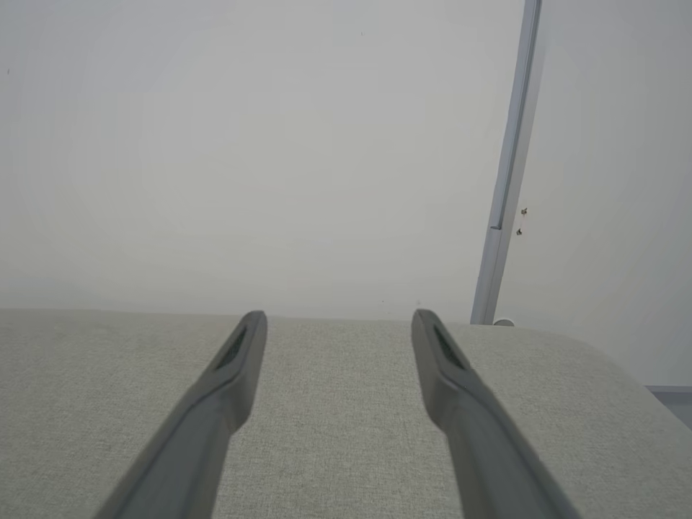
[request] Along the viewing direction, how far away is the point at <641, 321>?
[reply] Roughly 75.7cm
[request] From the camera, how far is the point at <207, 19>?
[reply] Roughly 49.5cm
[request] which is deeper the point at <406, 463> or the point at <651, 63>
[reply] The point at <651, 63>
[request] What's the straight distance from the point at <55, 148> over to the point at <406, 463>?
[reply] Roughly 66.9cm
